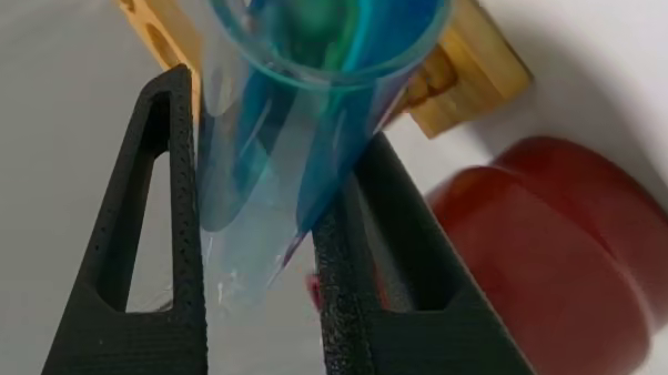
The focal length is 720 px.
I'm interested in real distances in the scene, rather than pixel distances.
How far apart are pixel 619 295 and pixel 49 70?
328mm

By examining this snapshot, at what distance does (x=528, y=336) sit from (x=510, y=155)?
64 mm

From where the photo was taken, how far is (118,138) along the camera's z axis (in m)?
0.42

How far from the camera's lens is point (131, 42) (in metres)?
0.42

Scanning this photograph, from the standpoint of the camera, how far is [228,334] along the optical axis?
423 millimetres

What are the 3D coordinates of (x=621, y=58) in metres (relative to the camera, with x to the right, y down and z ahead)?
(0.074, -0.035, 0.204)

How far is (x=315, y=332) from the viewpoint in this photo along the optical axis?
0.44 metres

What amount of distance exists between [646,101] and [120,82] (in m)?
0.30

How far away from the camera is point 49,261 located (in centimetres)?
40.0

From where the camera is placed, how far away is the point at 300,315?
0.43 m

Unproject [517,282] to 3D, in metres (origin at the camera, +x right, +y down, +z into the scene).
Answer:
(0.048, 0.025, 0.213)

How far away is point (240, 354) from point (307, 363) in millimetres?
40

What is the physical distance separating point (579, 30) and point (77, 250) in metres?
0.30

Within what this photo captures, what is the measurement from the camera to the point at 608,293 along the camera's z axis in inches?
8.60

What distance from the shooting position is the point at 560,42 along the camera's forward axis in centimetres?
21.8

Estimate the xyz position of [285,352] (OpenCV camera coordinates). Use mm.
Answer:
(-30, 95, 430)

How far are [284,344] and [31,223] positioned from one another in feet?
0.54

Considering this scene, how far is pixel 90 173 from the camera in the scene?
41.1 centimetres
